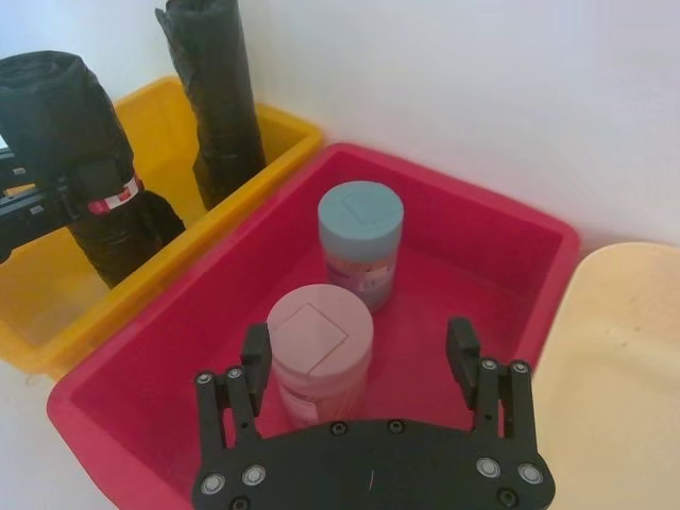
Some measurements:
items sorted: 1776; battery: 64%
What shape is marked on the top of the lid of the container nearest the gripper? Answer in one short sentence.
The lid has a square outline marked on it.
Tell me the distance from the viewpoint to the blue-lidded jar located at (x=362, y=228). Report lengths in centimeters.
About 22.9 centimetres
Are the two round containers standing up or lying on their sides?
Standing upright
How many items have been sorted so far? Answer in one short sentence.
So far, 1776 items have been sorted.
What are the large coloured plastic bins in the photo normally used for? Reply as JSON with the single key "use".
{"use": "holding and sorting items"}
